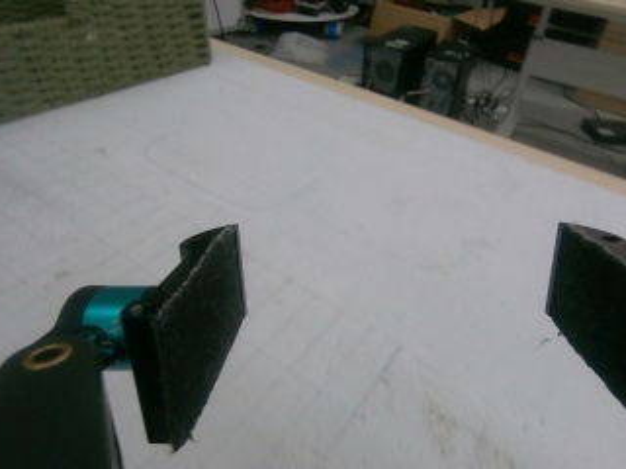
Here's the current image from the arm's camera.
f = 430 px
- Along the viewing direction, how far away is the basket @ 65,49?
- 0.411 meters.
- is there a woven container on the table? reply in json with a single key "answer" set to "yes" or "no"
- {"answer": "yes"}
- the depth at point 525,26?
- 2.402 meters.
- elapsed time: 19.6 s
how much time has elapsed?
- 19.6 seconds have elapsed.
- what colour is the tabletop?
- the tabletop is white.
- Depth of point 216,51 minus depth of point 470,221?
- 0.268 meters.
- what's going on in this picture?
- two black gripper fingers are held open over a mostly bare, scuffed table, with a woven basket at the back left and some electronics and clutter on the floor beyond.
